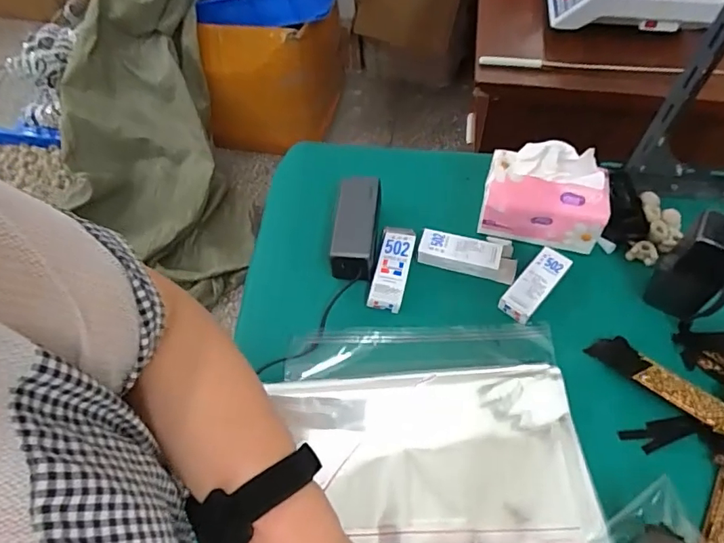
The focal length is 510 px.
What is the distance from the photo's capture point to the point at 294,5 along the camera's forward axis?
4.713ft

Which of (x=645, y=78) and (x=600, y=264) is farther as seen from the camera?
(x=645, y=78)

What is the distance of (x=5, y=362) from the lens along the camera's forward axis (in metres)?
0.20

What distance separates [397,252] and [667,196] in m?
0.41

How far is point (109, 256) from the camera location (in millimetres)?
285

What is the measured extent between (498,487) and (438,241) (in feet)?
0.96

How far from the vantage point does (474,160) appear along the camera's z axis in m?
0.74

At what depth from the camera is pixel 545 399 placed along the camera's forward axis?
51.1cm

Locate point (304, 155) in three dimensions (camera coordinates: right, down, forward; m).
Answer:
(-0.084, -0.173, 0.758)

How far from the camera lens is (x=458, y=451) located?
49.4 centimetres

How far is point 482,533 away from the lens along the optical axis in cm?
45.9

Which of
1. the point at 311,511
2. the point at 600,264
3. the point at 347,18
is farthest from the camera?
the point at 347,18

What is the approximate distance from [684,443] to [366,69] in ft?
6.08

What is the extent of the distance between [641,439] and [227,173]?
1593mm

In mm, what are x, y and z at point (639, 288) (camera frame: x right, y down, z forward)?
(344, 21, 607)

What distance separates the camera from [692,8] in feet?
2.71

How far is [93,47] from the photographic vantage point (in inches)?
56.43

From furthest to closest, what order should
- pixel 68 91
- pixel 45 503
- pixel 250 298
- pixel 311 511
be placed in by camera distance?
pixel 68 91, pixel 250 298, pixel 311 511, pixel 45 503

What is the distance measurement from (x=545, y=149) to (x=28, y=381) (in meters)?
0.57

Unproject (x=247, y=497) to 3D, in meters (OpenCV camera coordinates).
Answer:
(-0.067, 0.134, 0.303)

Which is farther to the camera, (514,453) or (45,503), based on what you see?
(514,453)

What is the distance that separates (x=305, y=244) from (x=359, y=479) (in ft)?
1.28

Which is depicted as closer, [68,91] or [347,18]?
[68,91]
